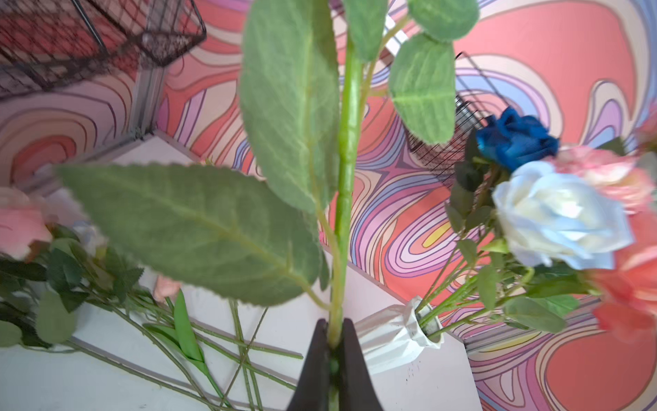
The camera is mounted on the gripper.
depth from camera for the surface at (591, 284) 17.4 cm
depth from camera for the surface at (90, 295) 30.0 cm
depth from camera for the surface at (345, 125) 7.0 cm
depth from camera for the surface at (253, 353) 40.7 cm
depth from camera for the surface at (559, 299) 21.0 cm
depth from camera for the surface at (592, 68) 40.1 cm
